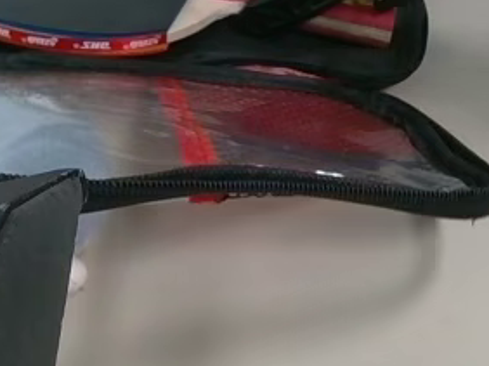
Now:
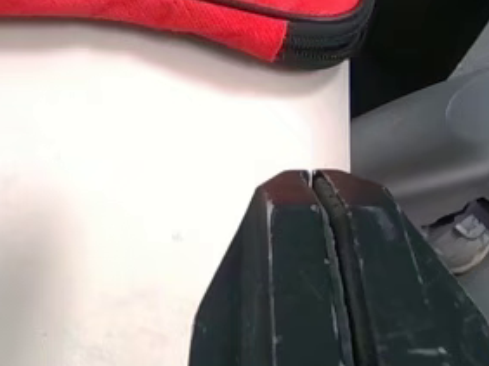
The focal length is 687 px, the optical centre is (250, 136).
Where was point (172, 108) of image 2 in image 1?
out of view
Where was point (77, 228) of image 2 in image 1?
out of view
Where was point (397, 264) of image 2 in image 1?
on the gripper
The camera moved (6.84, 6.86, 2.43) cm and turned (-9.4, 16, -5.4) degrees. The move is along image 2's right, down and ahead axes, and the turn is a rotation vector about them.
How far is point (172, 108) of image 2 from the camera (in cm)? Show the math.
In image 1: out of view, so can't triangulate
Estimated depth ≈ 22.9 cm
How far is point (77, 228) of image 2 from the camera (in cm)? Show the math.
In image 1: out of view, so can't triangulate
Estimated depth ≈ 19.9 cm
